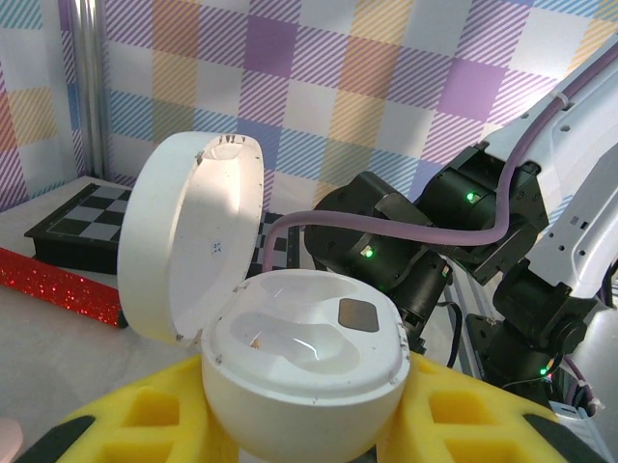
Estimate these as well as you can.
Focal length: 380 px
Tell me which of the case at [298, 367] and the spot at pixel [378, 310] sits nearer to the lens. The case at [298, 367] is closer.
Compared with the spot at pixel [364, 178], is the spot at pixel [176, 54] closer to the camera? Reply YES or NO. NO
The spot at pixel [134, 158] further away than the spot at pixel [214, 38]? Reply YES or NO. YES
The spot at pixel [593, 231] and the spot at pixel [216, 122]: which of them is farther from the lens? The spot at pixel [216, 122] is farther.
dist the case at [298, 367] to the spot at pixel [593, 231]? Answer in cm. approx 40.9cm
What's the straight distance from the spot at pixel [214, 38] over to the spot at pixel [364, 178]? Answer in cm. My estimate is 56.0cm.
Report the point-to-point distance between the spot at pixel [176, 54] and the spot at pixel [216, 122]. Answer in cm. ~14.0cm
